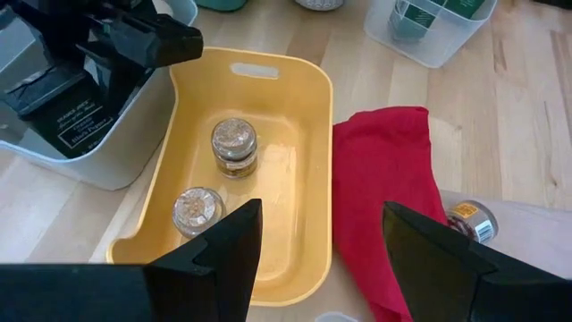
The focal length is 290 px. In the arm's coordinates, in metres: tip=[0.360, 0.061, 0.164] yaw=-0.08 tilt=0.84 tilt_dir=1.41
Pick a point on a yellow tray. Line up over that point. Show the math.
Yellow tray: pixel (308, 98)
Spot straight below the gripper: (284, 273)
Error right in the picture ≈ 0.020 m
Error up in the picture ≈ 0.156 m
Picture right, in the arm's axes = (cos(yaw), sin(yaw)) = (cos(-0.08), sin(-0.08)) = (0.997, -0.080)
Picture up, in the arm's axes = (-sin(yaw), cos(yaw)) = (0.080, 0.997)
Move = error right × picture right + error up × picture up = 0.020 × (0.997, -0.080) + 0.156 × (0.080, 0.997) = (0.032, 0.154) m
Goal = tip + move = (0.360, 0.061) + (0.032, 0.154) = (0.392, 0.215) m
Length of the move = √(0.032² + 0.154²) = 0.157 m
Lined up before moving (within 0.02 m)? 0.157 ≥ 0.02, so no
